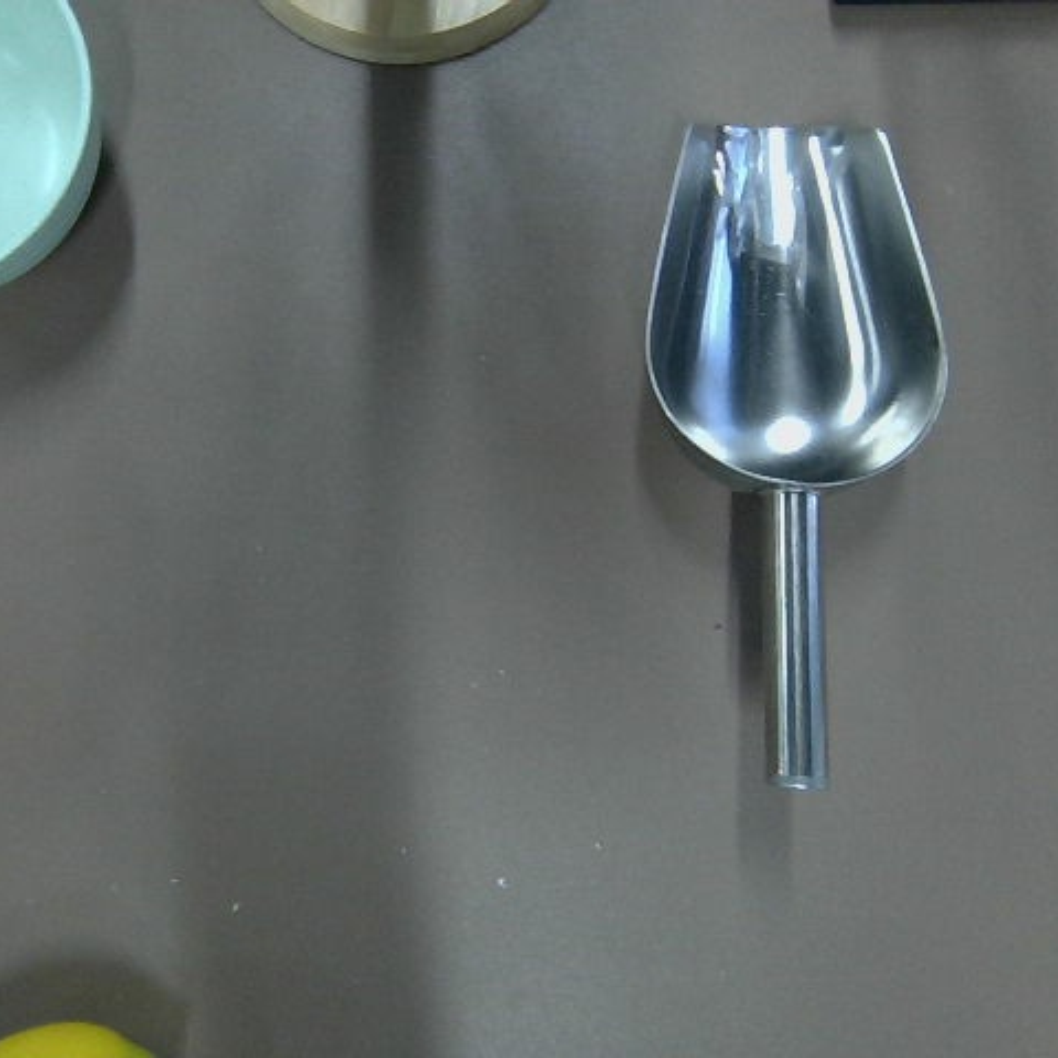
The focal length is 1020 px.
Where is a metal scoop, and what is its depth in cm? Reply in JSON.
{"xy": [799, 369], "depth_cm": 35.1}
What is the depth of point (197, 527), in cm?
38.4
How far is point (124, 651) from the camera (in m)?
0.38
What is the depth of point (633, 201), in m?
0.38
